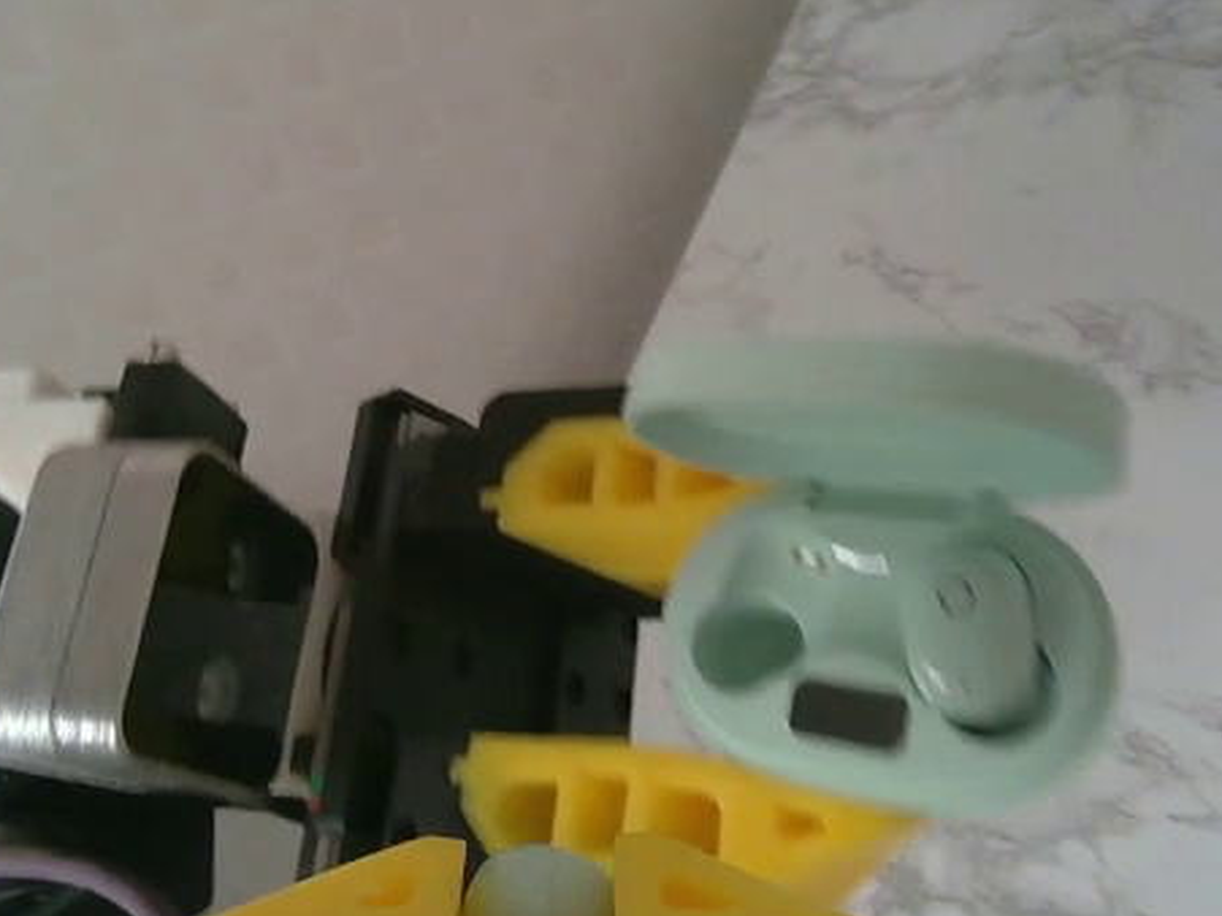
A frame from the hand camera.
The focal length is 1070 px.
### Would placing the earbud at x=971, y=646 require more free space than placing the pale mint charging case at x=898, y=445?
no

### If you wanted to hide one of these under the other, which would go underneath, the pale mint charging case at x=898, y=445 or the earbud at x=971, y=646?
the earbud

### For the quickest grab of the pale mint charging case at x=898, y=445, should the gripper parked at the right or left edge of the picture be used?
right

